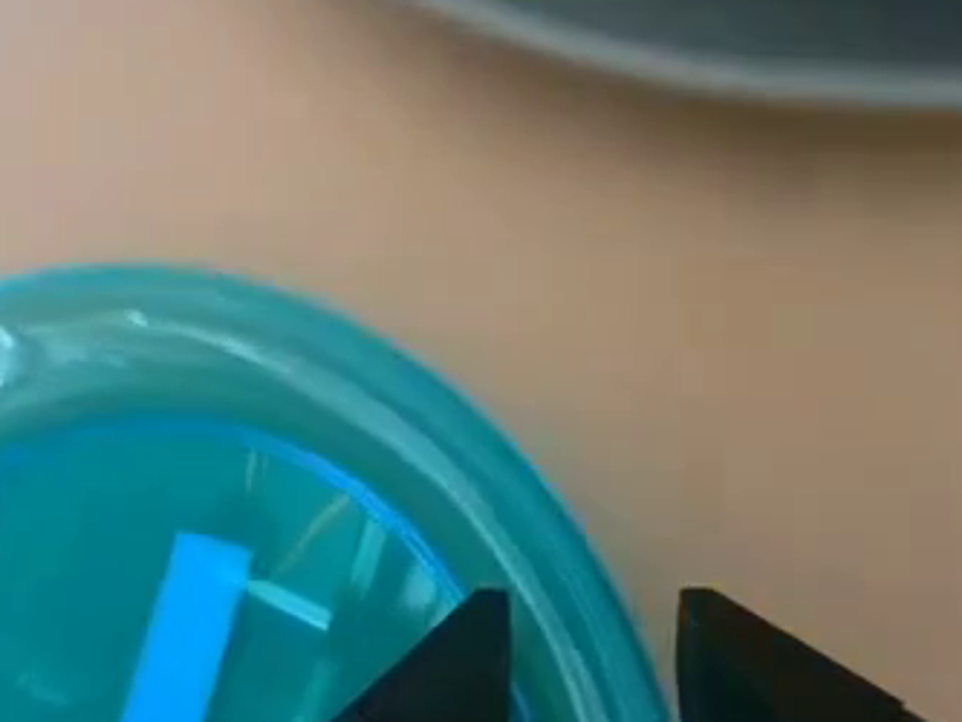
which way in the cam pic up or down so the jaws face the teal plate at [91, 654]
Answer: down
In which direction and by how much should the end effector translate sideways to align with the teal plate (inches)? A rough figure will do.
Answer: left: 3 inches
